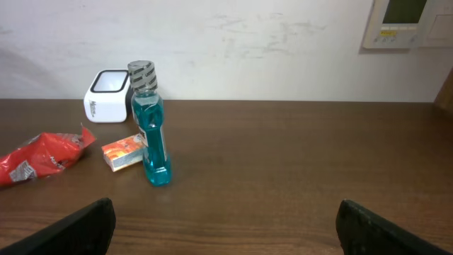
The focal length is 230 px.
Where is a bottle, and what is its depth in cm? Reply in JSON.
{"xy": [146, 102], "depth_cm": 27.8}
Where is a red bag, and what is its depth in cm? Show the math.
Location: (51, 153)
Edge pixels: (39, 135), (51, 174)
Size in pixels = sqrt((51 - 39)^2 + (174 - 135)^2) = 41 px
Real size: about 6.4 cm
Depth = focal length * real size / size in pixels = 230 * 6.4 / 41 = 35.9 cm
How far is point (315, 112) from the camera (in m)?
0.564
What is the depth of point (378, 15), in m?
0.505
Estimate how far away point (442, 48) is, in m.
0.547
